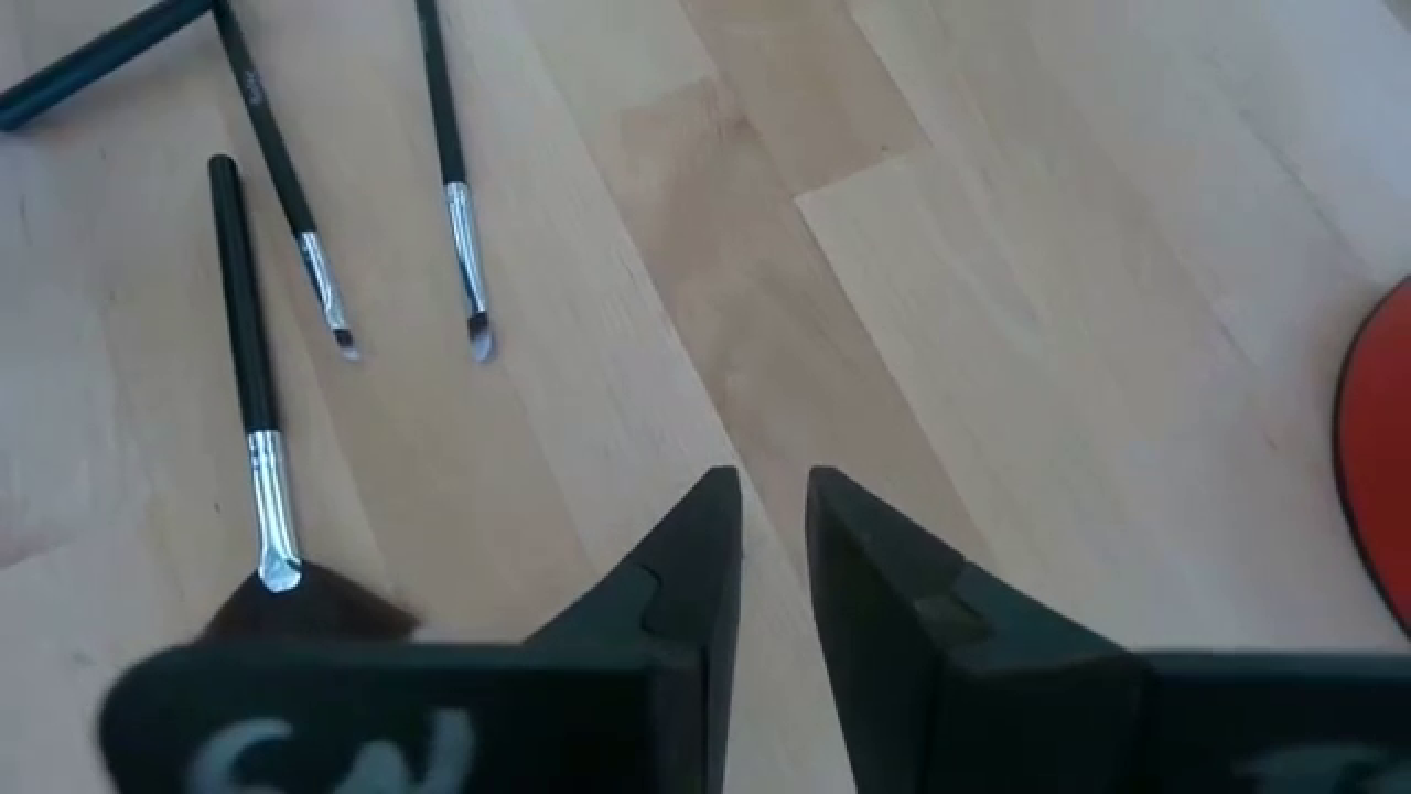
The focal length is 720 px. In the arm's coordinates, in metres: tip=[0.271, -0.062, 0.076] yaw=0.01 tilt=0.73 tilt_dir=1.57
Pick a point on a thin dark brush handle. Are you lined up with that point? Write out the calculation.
Thin dark brush handle: at (228, 197)
Spot straight below the gripper: (745, 579)
Gap right in the image ≈ -0.145 m
Gap up in the image ≈ 0.100 m
Image right, in the arm's axes = (cos(yaw), sin(yaw)) = (cos(0.01), sin(0.01)) = (1.000, 0.010)
Image up, in the arm's axes = (-sin(yaw), cos(yaw)) = (-0.010, 1.000)
Move = gap right × image right + gap up × image up = -0.145 × (1.000, 0.010) + 0.100 × (-0.010, 1.000) = (-0.146, 0.099) m
New position = tip + move = (0.271, -0.062) + (-0.146, 0.099) = (0.125, 0.037) m
Length of the move = √((-0.146)² + 0.099²) = 0.176 m
Lined up (within 0.02 m)? 0.176 ≥ 0.02, so no
